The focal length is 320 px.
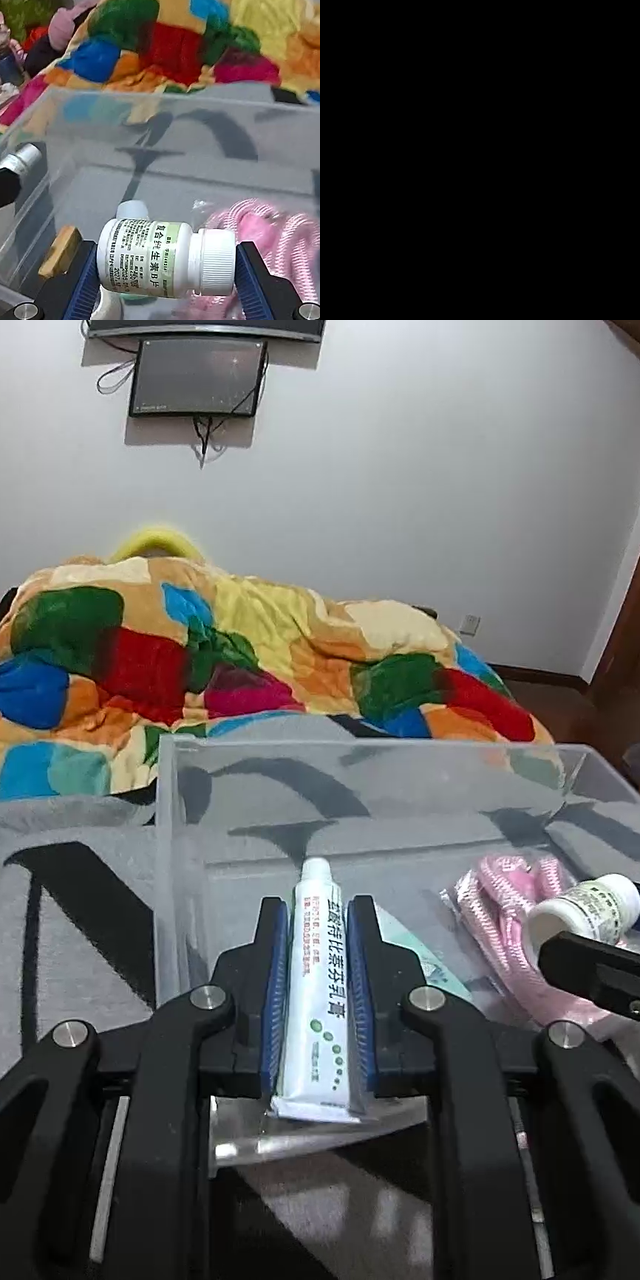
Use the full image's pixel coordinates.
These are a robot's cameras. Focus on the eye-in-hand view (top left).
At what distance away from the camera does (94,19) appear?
65.4 centimetres

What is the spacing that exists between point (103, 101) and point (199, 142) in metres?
0.076

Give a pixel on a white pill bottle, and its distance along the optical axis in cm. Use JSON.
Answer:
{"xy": [166, 260], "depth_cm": 10.4}

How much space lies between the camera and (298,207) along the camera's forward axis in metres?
0.213

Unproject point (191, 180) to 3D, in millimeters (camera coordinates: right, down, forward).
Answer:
(25, 16, 249)

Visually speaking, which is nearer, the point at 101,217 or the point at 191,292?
the point at 191,292

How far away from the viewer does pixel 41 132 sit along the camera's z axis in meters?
0.237

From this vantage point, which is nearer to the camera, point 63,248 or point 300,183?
point 63,248

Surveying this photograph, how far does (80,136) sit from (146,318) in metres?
0.161

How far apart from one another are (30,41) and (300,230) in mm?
1215

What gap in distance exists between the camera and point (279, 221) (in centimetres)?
17.7

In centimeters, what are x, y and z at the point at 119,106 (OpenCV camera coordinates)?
(-2.9, -3.9, 23.1)

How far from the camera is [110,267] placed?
10.4 cm

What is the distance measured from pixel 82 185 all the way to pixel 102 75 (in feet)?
1.305

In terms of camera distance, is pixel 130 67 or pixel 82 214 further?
pixel 130 67

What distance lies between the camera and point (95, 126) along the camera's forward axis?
0.836 feet

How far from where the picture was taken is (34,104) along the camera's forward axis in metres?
0.231

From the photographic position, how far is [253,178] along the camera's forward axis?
0.236m
